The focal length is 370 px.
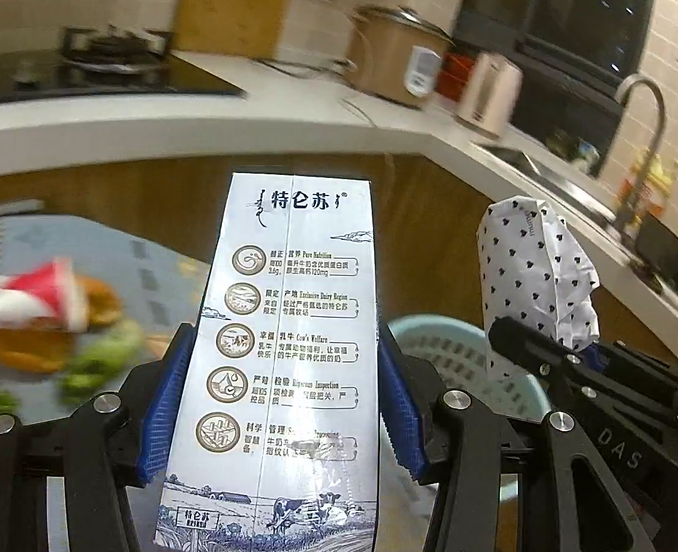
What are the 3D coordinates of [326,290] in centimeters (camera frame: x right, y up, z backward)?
(-0.4, -0.4, -11.4)

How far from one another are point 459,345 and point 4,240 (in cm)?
57.7

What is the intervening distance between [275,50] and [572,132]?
96.6cm

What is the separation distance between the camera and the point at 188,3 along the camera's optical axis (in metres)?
0.674

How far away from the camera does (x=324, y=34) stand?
3.330 feet

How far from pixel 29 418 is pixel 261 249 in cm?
20.5

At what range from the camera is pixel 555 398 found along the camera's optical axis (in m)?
0.129

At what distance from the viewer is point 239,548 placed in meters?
0.071

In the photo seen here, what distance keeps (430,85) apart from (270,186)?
0.886 m

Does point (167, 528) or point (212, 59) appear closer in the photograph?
point (167, 528)

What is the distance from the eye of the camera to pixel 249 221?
0.122m

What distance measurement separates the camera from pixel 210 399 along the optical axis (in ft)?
0.303

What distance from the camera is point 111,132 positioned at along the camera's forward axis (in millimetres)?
308

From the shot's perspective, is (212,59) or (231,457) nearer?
(231,457)

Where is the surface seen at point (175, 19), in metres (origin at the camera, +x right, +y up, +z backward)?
(-0.385, 0.630, -0.694)

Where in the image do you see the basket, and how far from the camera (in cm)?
[429, 332], 50.7 cm

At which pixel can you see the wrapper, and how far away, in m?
(535, 277), 0.164 m

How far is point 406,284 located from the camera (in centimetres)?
84.5

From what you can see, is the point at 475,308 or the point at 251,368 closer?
the point at 251,368
